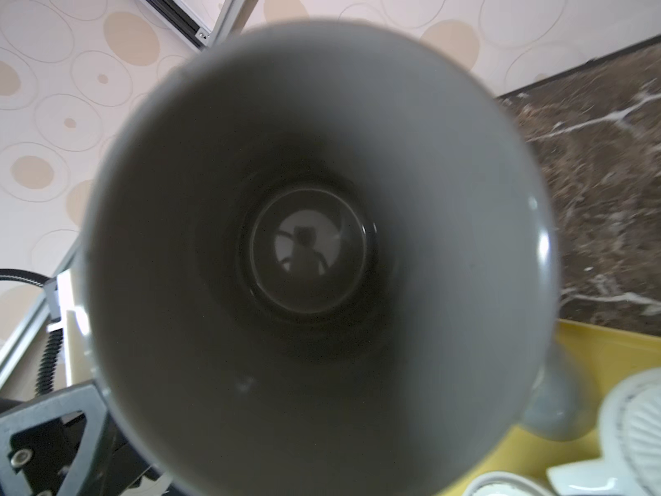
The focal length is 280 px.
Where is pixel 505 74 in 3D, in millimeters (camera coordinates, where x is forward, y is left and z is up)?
(494, -300, 280)

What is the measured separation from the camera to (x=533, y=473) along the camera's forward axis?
26.2 centimetres

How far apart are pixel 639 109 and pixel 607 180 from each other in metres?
0.09

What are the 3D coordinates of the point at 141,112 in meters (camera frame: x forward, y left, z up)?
(0.043, 0.031, 0.021)

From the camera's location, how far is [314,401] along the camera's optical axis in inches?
3.15

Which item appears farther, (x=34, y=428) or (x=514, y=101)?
(x=514, y=101)

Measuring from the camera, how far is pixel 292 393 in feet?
0.27

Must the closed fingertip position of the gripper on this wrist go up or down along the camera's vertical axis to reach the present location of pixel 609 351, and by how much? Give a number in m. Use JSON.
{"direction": "down", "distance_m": 0.036}

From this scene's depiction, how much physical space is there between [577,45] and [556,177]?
21.5 cm

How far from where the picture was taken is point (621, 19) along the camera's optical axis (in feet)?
1.27

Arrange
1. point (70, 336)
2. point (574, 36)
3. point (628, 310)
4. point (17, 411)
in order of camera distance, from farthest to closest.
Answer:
point (574, 36) > point (628, 310) > point (70, 336) > point (17, 411)

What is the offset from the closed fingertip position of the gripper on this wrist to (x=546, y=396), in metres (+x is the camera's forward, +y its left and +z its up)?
(0.112, -0.158, -0.048)

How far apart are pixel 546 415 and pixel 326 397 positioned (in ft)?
0.73

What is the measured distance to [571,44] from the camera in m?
0.43

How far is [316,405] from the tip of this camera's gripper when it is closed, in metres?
0.02

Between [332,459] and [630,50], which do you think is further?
[630,50]

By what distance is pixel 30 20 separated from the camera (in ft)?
1.59

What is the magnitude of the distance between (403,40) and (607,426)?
0.830 feet

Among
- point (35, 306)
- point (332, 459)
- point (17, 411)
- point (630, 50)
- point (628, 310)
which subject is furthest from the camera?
point (35, 306)

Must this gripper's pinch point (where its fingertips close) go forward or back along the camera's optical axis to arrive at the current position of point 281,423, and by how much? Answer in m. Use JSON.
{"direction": "back", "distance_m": 0.026}

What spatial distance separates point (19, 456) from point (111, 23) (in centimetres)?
76.7

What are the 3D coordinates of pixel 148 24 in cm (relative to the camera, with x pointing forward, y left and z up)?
(59.8, 41.5, 47.6)

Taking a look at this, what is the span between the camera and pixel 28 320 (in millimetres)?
477

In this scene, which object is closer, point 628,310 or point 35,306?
point 628,310

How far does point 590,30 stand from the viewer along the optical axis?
0.41 m

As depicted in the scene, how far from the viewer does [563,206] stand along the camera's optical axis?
0.35 m

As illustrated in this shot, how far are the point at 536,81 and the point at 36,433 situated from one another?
2.274 feet
